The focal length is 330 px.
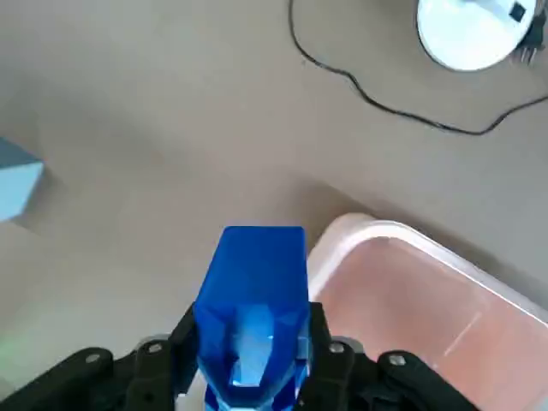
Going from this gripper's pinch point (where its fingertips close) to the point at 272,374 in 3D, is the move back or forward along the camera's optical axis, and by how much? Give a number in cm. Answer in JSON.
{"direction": "back", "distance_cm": 2.6}

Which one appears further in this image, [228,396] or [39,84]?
[39,84]

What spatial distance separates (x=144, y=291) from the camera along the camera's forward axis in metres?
0.504

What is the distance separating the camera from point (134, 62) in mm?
422

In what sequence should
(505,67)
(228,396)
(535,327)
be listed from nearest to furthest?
(228,396)
(505,67)
(535,327)

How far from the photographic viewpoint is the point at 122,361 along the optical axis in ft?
0.350

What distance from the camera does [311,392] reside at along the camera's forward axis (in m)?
0.079

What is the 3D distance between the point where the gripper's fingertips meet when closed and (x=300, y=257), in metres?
0.036

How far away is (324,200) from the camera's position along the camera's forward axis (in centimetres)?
46.7

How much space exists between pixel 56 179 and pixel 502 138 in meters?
0.614

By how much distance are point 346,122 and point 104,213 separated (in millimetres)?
361

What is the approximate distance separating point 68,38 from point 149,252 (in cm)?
29.8

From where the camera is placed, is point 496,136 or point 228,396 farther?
point 496,136

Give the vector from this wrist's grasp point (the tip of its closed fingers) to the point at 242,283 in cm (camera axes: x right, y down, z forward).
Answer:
(-0.6, -1.8, -1.0)

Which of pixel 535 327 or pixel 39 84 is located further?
pixel 535 327

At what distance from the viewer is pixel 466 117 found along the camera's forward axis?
43.7cm

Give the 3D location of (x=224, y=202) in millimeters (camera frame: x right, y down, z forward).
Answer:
(-71, -11, 468)

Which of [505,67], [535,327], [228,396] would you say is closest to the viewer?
[228,396]

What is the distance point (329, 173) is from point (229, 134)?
5.70 inches

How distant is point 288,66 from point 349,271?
0.293 meters

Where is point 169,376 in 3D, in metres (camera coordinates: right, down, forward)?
(-0.030, 0.047, 0.093)

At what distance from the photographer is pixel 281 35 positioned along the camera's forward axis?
1.357ft

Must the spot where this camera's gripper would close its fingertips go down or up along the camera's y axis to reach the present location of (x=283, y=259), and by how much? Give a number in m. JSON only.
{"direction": "up", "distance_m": 0.027}

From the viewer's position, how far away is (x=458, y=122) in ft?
1.441

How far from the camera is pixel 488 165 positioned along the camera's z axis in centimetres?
45.2

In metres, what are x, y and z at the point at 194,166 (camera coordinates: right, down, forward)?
(-0.110, -0.060, 0.455)

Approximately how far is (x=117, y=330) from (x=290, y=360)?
0.485 metres
